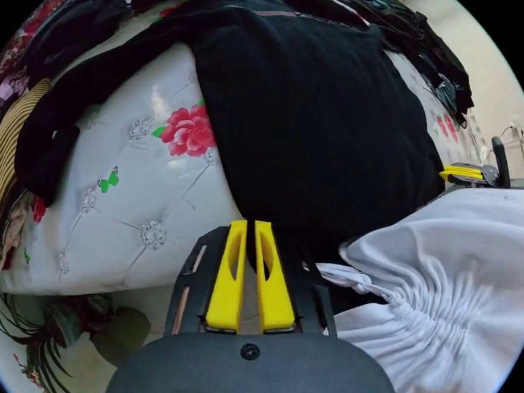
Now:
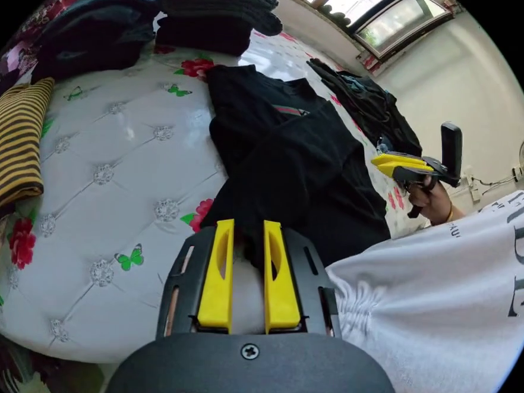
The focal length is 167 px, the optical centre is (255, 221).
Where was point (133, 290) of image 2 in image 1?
[110, 210]
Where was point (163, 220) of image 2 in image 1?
[136, 139]
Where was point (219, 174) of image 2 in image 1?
[194, 84]
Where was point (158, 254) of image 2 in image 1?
[131, 171]
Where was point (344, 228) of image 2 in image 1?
[374, 133]
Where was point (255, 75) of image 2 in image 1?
out of view
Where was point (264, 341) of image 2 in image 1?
on the gripper
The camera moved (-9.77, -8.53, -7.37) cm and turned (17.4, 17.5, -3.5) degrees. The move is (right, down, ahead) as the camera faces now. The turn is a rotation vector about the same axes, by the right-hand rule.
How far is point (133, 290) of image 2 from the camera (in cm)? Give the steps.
Same point in image 1: (110, 210)
Lens distortion: too large to triangulate
Estimated depth ≈ 20.1 cm
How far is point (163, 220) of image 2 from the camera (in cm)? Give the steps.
Same point in image 1: (136, 139)
Lens distortion: too large to triangulate
Estimated depth ≈ 25.4 cm
